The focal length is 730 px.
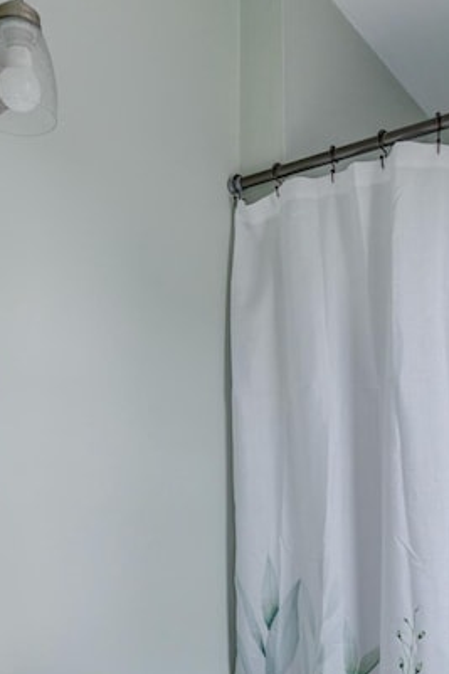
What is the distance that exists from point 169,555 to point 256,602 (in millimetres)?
249

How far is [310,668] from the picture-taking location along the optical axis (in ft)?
4.69

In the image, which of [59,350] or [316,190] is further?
[316,190]

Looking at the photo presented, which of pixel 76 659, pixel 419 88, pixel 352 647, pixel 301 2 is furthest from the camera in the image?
pixel 419 88

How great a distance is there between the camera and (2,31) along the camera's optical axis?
3.70 feet

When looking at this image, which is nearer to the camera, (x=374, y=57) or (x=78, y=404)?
(x=78, y=404)

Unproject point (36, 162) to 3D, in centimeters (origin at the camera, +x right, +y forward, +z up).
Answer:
(-31, 130, 28)

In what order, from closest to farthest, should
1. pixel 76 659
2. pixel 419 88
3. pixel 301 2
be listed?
pixel 76 659, pixel 301 2, pixel 419 88

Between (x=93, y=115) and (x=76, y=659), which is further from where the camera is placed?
(x=93, y=115)

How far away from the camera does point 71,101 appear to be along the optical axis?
1.39 m

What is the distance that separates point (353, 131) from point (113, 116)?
2.69 feet

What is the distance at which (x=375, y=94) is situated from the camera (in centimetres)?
224

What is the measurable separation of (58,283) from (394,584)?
32.2 inches

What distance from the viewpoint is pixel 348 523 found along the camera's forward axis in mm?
1460

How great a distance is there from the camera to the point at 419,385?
1.37 meters

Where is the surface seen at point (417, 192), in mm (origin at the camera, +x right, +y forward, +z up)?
(361, 1448, 255)

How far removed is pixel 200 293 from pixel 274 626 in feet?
2.43

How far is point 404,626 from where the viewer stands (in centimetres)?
131

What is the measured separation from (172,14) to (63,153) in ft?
1.66

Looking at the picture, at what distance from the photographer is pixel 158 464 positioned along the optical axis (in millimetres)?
1436

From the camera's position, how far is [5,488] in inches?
44.8

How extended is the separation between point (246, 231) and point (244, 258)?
2.4 inches

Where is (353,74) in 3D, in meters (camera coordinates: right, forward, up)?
(0.35, 2.13, 0.67)
